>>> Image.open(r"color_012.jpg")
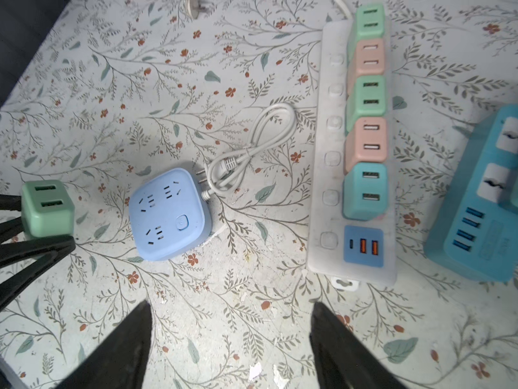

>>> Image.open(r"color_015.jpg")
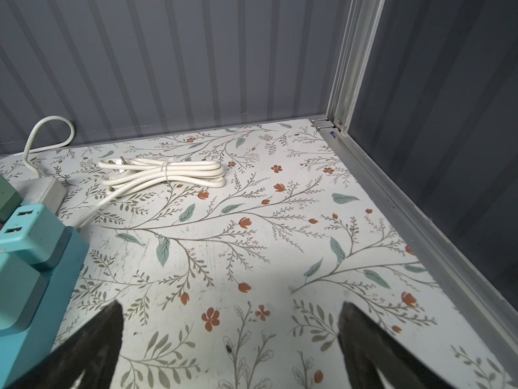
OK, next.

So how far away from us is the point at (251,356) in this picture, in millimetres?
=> 175 millimeters
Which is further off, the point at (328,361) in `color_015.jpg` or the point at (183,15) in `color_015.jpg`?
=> the point at (183,15) in `color_015.jpg`
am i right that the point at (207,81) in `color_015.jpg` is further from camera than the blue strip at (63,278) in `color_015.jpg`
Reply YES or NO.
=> YES
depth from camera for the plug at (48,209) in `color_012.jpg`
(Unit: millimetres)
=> 138 millimeters
